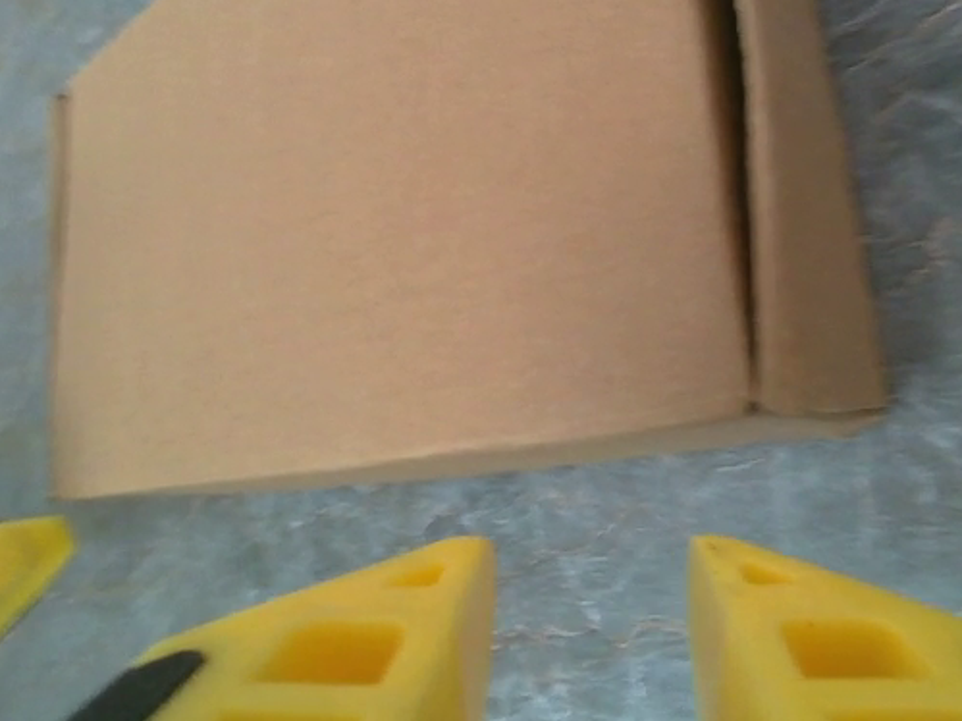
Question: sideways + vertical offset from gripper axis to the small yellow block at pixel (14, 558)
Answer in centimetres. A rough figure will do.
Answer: left: 19, then down: 11

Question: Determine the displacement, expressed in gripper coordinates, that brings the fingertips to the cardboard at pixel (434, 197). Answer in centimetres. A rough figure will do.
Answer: left: 3, then up: 2, then forward: 8

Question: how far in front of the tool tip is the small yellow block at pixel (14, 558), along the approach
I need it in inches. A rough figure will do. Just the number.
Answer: 4

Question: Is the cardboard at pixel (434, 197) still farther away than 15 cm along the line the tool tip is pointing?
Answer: Nope.

